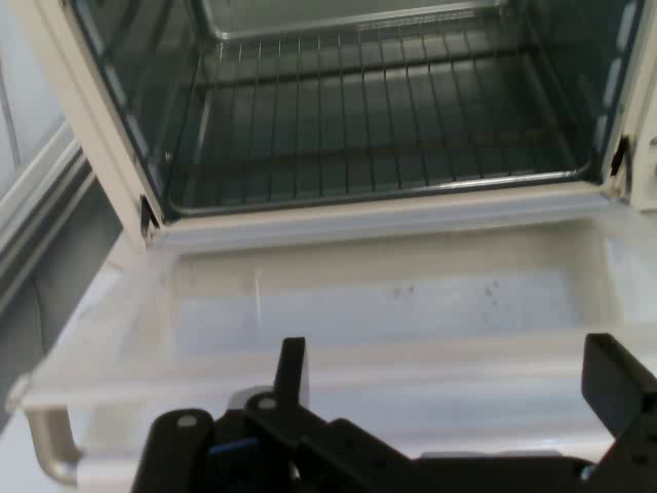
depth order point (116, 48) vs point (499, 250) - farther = point (499, 250)
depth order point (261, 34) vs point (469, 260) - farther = point (261, 34)
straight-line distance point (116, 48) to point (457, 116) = 32 cm
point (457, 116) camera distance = 62 cm
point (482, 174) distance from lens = 56 cm
